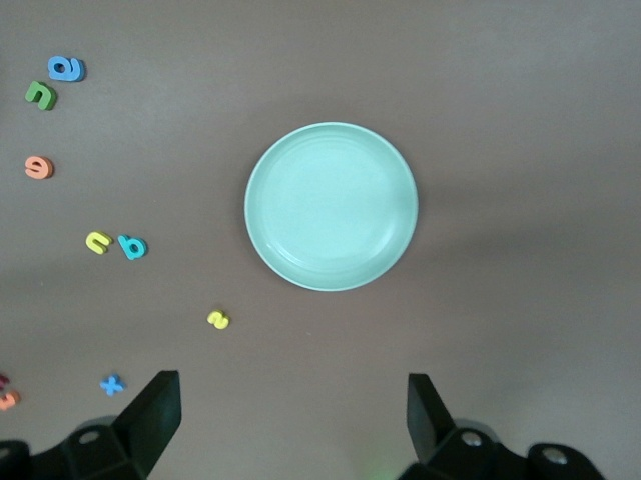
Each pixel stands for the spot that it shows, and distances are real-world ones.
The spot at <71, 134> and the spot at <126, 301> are 21 centimeters apart.
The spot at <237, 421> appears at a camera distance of 56 centimeters.
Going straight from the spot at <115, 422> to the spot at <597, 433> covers 71 centimeters.
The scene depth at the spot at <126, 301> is 50 centimeters.
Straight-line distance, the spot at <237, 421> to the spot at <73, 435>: 50 centimeters.
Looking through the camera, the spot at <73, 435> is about 11 centimeters away.
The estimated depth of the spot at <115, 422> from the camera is 11 centimeters.
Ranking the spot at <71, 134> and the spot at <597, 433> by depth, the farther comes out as the spot at <597, 433>.
